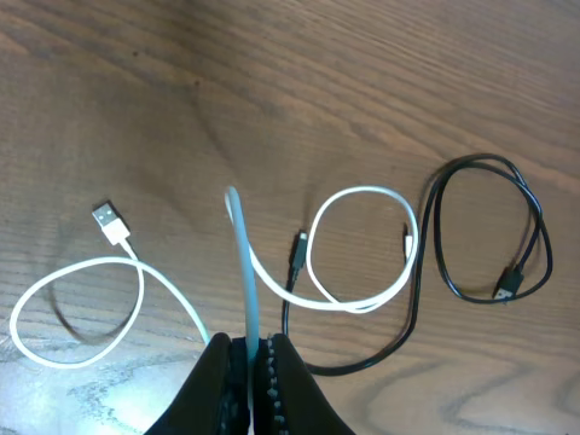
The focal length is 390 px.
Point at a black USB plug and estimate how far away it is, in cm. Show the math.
Pixel: (508, 285)
Opposite edges: (501, 298), (516, 268)
Apparent size = sqrt((516 - 501)^2 + (298 - 268)^2) = 34 px
Real size: about 3.3 cm
Distance from the camera = focal length * real size / apparent size = 390 * 3.3 / 34 = 37.9 cm
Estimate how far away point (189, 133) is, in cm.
28.4
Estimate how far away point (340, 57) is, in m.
0.325
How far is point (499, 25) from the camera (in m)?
0.383
